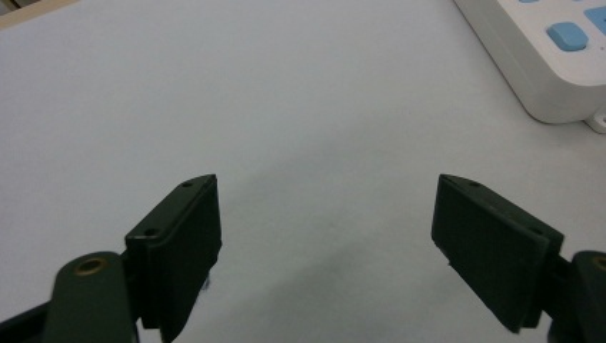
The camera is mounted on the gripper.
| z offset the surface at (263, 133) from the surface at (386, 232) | 4.3 centimetres. |
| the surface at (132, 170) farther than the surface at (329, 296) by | 5.2 centimetres. |
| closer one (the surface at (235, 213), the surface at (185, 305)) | The surface at (185, 305). |
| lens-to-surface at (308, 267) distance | 14.0 centimetres. |
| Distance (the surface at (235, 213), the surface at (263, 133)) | 5.3 centimetres. |
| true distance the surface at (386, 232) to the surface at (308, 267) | 4.0 centimetres. |
